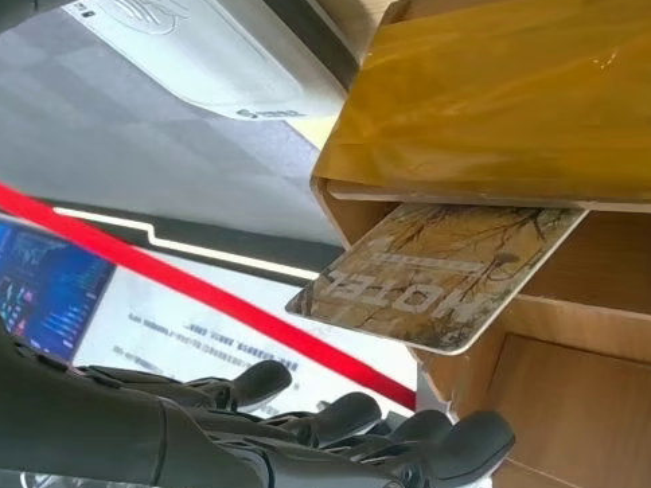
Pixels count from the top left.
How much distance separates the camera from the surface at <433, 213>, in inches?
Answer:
5.7
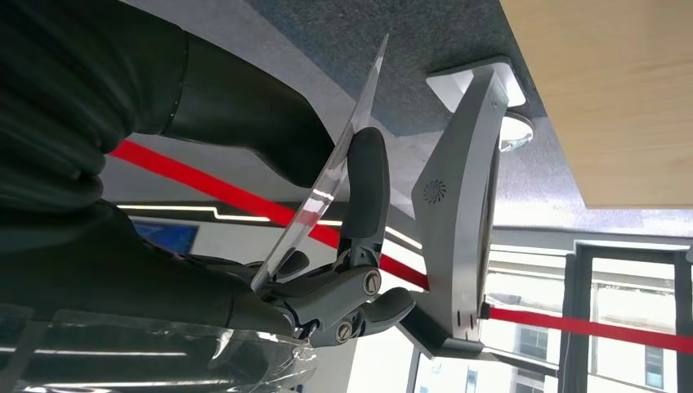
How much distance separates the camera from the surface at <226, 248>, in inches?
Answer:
178.9
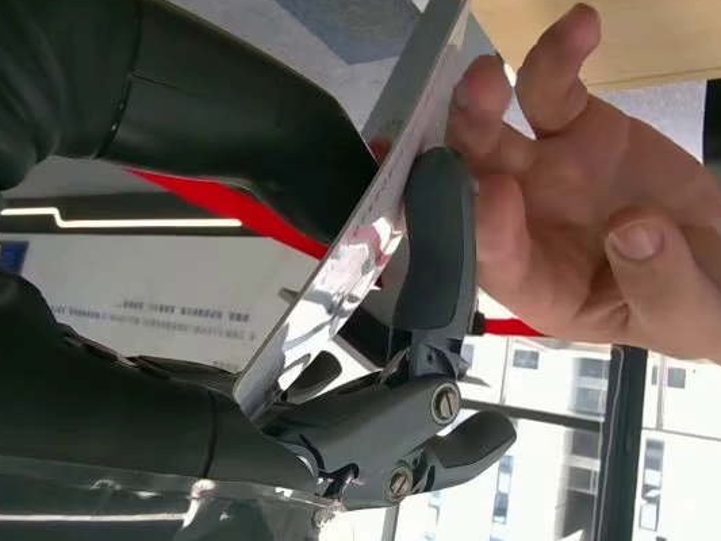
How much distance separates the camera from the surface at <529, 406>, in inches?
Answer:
136.0
